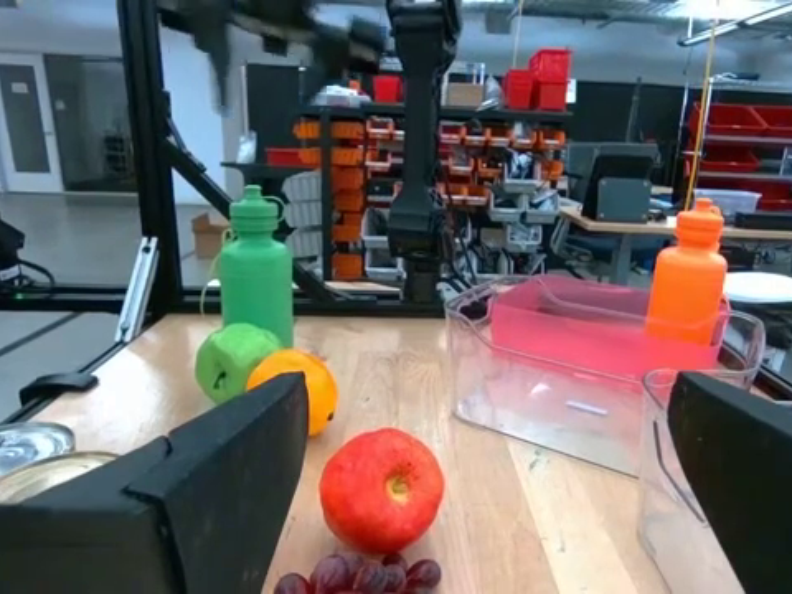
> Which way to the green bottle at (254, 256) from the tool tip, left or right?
left
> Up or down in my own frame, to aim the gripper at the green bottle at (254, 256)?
down
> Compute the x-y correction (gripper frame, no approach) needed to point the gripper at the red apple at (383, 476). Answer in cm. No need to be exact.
left by 4 centimeters; down by 15 centimeters
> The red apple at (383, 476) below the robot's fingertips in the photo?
yes
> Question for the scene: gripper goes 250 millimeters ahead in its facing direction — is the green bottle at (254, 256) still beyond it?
yes
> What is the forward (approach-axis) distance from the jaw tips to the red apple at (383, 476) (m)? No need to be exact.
0.15 meters
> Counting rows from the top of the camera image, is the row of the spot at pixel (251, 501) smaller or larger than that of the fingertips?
larger
